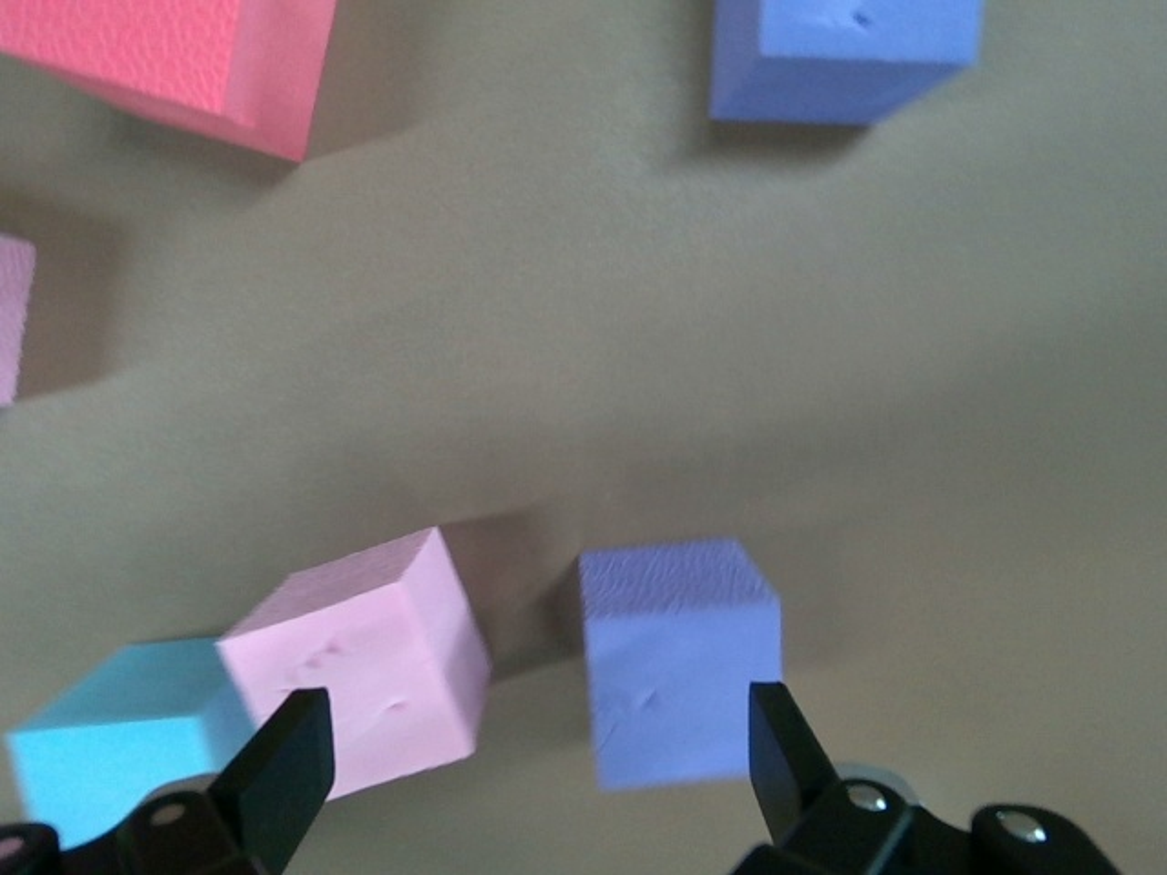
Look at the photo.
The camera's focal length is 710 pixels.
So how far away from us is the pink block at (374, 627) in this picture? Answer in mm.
216 mm
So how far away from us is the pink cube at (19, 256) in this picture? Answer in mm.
241 mm
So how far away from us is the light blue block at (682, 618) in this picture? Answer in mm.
219 mm
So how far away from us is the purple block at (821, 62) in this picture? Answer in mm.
195 mm
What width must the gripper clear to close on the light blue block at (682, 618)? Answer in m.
0.060 m
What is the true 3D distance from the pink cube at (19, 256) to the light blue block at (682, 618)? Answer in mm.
256 mm
